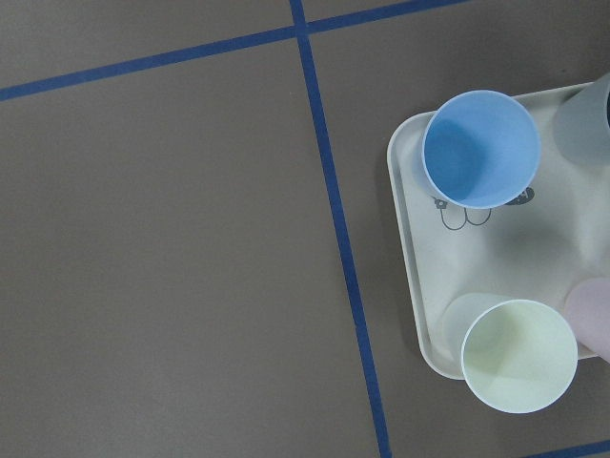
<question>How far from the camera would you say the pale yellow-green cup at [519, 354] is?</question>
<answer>34.3 cm</answer>
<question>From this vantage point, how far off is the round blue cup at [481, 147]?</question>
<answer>35.3 cm</answer>
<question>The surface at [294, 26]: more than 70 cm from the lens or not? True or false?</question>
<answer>false</answer>
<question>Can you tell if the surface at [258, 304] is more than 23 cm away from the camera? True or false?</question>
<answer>true</answer>
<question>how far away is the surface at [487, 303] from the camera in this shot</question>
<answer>31.1 cm</answer>
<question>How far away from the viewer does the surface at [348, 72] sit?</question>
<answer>37.3 cm</answer>
